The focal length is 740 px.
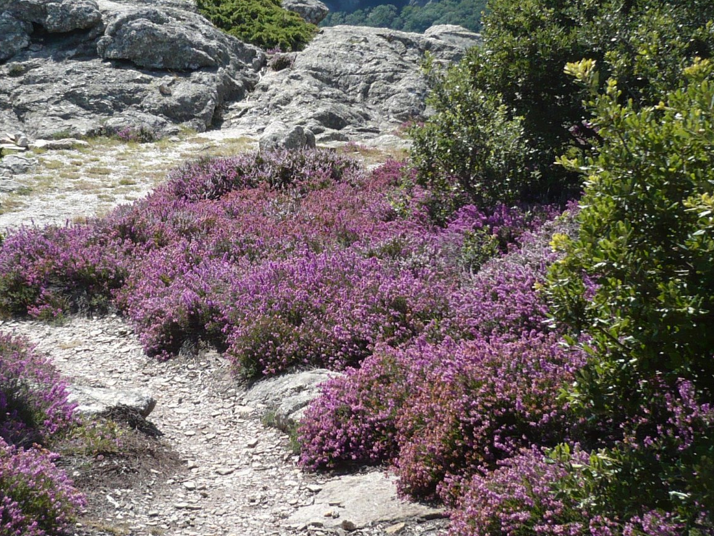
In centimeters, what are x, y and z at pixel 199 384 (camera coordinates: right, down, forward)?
(-194, 142, 910)

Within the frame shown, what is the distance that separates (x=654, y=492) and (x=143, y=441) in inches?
201

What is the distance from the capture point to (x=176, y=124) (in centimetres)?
2425

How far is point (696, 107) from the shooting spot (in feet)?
11.4

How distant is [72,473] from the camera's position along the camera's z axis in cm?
657

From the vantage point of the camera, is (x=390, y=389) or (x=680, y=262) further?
(x=390, y=389)

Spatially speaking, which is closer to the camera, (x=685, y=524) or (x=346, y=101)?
(x=685, y=524)

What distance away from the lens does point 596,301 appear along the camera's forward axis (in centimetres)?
377

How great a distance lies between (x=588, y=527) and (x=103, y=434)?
4580 mm

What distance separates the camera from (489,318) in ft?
26.0

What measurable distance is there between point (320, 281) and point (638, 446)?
6.08 m

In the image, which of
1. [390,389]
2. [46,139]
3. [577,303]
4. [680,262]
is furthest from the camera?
[46,139]

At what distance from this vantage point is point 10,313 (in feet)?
36.6

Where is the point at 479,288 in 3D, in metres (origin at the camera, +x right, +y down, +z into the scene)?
(1.35, 0.21, 8.64)

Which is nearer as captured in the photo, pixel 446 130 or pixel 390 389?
pixel 390 389

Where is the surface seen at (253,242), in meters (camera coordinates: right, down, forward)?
(-1.69, -0.43, 12.01)

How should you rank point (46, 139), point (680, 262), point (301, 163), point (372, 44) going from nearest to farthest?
point (680, 262) < point (301, 163) < point (46, 139) < point (372, 44)

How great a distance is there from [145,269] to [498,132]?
595cm

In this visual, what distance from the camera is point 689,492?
3762 mm

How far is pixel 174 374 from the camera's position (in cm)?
939

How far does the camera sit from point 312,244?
11.9m

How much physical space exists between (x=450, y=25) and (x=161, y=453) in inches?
1152

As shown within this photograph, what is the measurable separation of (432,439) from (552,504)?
142 centimetres
